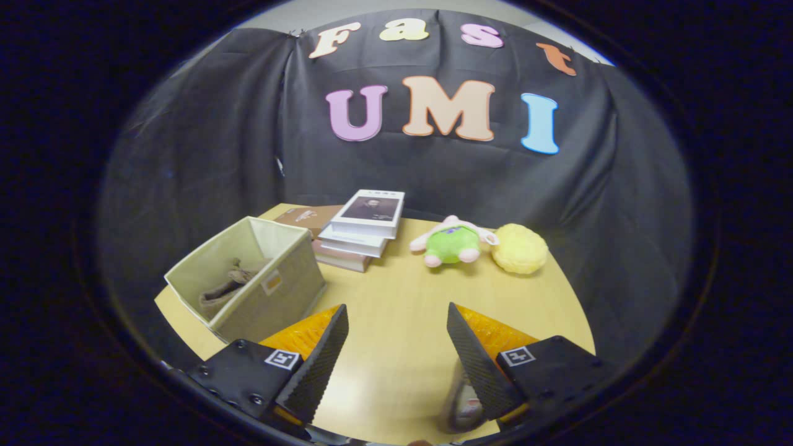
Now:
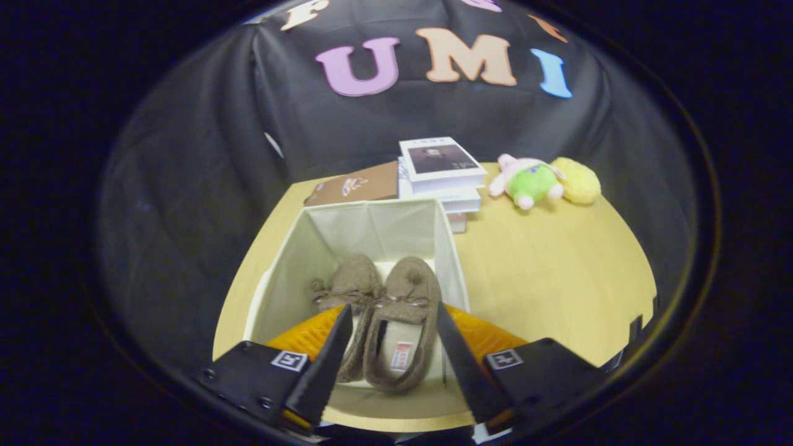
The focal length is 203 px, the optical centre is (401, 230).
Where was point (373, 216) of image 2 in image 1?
[278, 233]
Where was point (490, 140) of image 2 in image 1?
[457, 200]
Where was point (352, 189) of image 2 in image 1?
[304, 218]
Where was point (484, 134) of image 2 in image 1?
[452, 193]
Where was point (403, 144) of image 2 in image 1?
[359, 191]
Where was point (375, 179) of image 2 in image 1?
[320, 215]
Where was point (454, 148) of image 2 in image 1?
[394, 202]
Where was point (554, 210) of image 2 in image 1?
[474, 274]
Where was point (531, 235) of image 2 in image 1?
[424, 290]
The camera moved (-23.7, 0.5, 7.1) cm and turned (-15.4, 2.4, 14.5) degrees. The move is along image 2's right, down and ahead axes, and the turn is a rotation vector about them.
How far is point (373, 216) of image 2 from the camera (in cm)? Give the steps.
Match in image 1: (278, 233)
Lens distortion: too large to triangulate
Estimated depth ≈ 28.3 cm
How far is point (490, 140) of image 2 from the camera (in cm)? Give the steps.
Match in image 1: (457, 200)
Lens distortion: too large to triangulate
Estimated depth ≈ 70.2 cm
